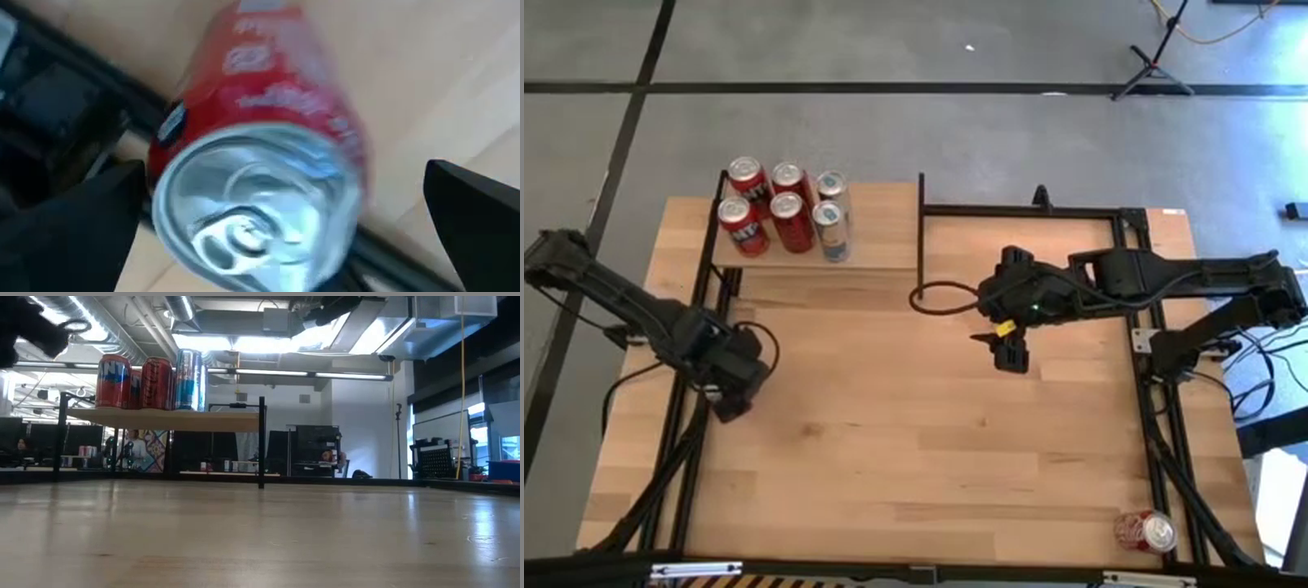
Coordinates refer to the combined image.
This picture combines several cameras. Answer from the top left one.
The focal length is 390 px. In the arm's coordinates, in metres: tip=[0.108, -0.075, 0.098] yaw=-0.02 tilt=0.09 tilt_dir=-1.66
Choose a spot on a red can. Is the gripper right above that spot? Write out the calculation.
Red can: at (264, 187)
Where the gripper would land: (281, 175)
Error right in the image: about -0.005 m
Error up in the image: about 0.009 m (measured in the arm's xy plane; from this camera angle, the point appears below the landing spot)
Image right, in the arm's axes = (cos(yaw), sin(yaw)) = (cos(-0.02), sin(-0.02)) = (1.000, -0.020)
Image up, in the arm's axes = (-sin(yaw), cos(yaw)) = (0.020, 1.000)
Move = error right * image right + error up * image up = -0.005 * (1.000, -0.020) + 0.009 * (0.020, 1.000) = (-0.005, 0.009) m
Goal = tip + move = (0.108, -0.075) + (-0.005, 0.009) = (0.103, -0.066) m
Length of the move = sqrt((-0.005)^2 + 0.009^2) = 0.010 m
Lined up (within 0.02 m)? 0.010 < 0.02, so yes
